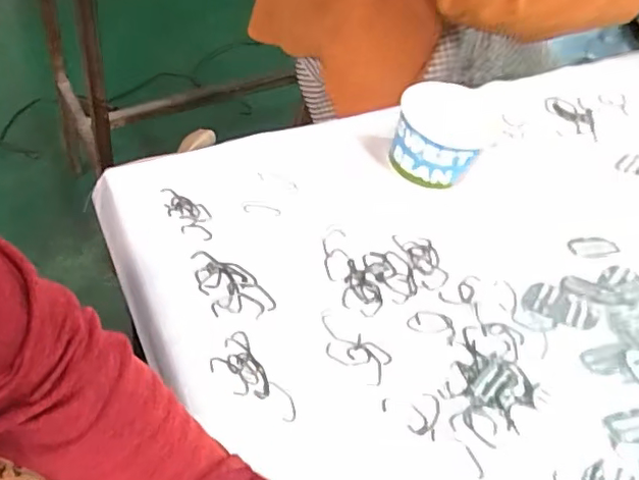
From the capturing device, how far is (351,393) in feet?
1.573

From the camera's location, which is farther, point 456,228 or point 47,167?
point 47,167

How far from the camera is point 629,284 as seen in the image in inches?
24.07

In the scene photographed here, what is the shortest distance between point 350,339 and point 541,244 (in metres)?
0.231

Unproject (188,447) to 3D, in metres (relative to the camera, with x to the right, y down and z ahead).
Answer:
(-0.073, 0.112, 0.318)

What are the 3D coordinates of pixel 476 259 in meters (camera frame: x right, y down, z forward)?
(0.136, 0.015, 0.594)

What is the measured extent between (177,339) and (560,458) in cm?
28.7

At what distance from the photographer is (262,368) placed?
472mm

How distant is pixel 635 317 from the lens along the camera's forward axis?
57.9 cm

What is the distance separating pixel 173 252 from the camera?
1.719ft

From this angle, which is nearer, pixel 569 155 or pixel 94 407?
pixel 94 407

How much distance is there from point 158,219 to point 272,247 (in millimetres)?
113

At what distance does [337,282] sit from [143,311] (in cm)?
17.5

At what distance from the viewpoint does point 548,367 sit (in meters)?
0.537

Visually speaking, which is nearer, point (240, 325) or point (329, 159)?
point (240, 325)

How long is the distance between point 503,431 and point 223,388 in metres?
0.207

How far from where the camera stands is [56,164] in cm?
156.1

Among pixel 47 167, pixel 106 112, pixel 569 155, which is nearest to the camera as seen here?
pixel 569 155

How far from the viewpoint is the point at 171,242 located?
1.750 ft

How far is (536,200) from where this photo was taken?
2.191 ft

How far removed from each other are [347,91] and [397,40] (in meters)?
0.103

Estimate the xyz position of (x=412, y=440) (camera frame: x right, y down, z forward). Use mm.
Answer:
(60, 144, 468)

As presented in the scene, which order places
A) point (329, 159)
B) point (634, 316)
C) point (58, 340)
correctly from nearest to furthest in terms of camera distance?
1. point (58, 340)
2. point (634, 316)
3. point (329, 159)
